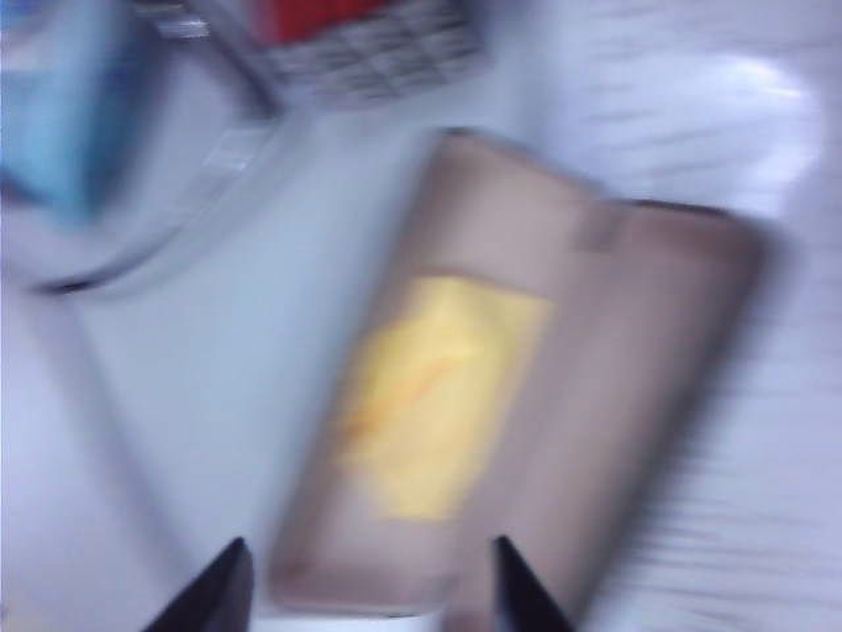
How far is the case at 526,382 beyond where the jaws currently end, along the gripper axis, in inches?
4.2 in.
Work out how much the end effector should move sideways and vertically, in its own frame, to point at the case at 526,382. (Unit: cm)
4.1 cm to the right; 4.9 cm down.
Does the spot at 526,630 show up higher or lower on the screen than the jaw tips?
Lower.
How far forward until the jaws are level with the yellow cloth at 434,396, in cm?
10.4 cm.
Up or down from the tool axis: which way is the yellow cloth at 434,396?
Down.
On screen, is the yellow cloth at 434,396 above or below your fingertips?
Above.
